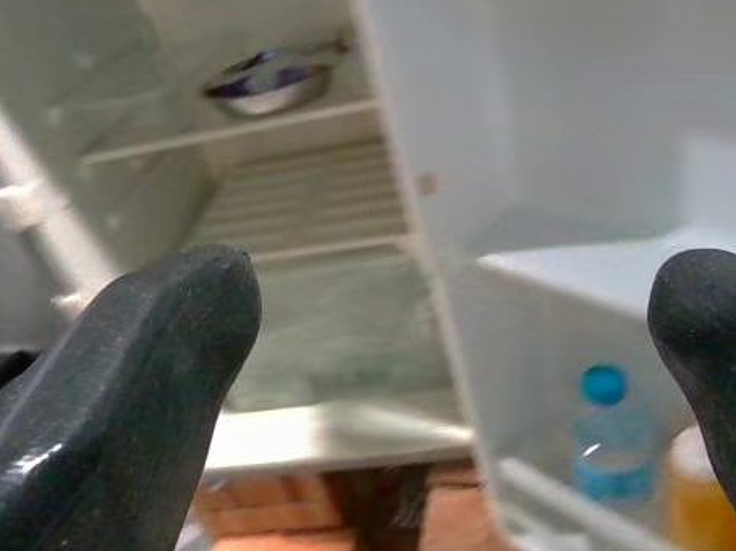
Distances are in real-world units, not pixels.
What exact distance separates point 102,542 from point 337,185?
0.79 m

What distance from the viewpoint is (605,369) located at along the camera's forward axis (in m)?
0.48

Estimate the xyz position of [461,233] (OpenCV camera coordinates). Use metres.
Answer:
(0.064, -0.029, 0.447)

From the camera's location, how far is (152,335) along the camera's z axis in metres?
0.07

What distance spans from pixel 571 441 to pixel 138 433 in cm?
51.1

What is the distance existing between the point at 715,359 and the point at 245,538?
1.00 metres

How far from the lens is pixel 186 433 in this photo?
3.20 inches

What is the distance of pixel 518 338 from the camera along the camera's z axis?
507mm

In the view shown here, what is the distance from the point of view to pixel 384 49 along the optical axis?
36.4 cm

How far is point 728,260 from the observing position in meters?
0.09

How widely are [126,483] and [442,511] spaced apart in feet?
2.56

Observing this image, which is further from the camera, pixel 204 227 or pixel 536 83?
pixel 204 227

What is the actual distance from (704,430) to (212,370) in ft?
0.23

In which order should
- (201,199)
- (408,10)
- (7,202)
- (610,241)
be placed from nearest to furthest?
(408,10)
(610,241)
(7,202)
(201,199)

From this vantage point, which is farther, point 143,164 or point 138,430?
point 143,164

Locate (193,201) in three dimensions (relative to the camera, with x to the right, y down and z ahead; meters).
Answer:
(-0.242, -0.104, 0.925)

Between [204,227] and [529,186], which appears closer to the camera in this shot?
[529,186]

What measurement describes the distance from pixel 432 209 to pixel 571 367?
7.52 inches

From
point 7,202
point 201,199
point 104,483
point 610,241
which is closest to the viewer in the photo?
point 104,483

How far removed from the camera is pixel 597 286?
0.39m

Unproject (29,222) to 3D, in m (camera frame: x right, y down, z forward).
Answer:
(-0.322, -0.052, 0.645)

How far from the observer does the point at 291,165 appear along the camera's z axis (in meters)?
0.92

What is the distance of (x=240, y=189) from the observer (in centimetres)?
90.4
